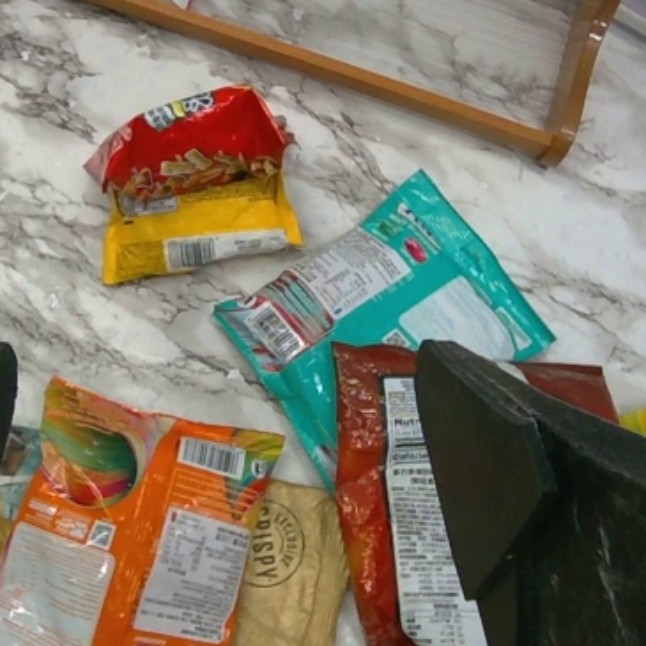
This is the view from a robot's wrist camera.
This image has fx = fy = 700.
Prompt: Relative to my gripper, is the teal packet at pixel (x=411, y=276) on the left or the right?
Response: right

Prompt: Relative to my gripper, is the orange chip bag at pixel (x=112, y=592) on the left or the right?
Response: left

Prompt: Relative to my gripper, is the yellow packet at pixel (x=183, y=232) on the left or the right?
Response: left

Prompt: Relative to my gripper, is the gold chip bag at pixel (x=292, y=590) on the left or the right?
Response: right

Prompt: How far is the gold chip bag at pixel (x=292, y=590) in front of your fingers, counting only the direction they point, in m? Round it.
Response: approx. 0.02 meters

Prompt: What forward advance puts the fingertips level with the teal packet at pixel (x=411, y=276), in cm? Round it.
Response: approx. 18 centimeters

